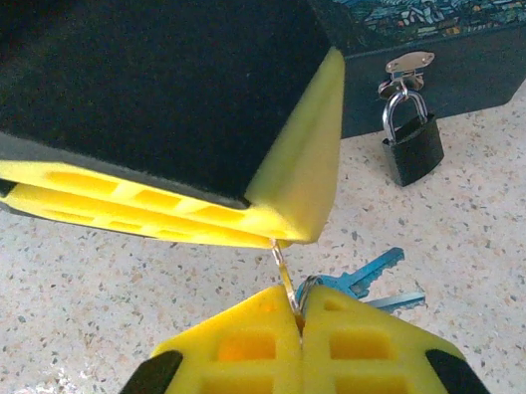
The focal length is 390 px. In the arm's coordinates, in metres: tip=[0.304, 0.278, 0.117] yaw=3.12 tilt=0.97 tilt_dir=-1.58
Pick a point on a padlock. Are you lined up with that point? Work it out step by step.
Padlock: pixel (412, 147)
Where the gripper would land if it went straight down: (308, 343)
Error right in the image ≈ 0.056 m
Error up in the image ≈ 0.090 m
Image right, in the arm's axes = (cos(yaw), sin(yaw)) = (cos(3.12), sin(3.12)) = (-1.000, 0.022)
Image up, in the arm's axes = (-sin(yaw), cos(yaw)) = (-0.022, -1.000)
Move = error right × image right + error up × image up = 0.056 × (-1.000, 0.022) + 0.090 × (-0.022, -1.000) = (-0.058, -0.089) m
New position = tip + move = (0.304, 0.278) + (-0.058, -0.089) = (0.246, 0.189) m
Length of the move = √((-0.058)² + (-0.089)²) = 0.106 m
Lined up (within 0.02 m)? 0.106 ≥ 0.02, so no
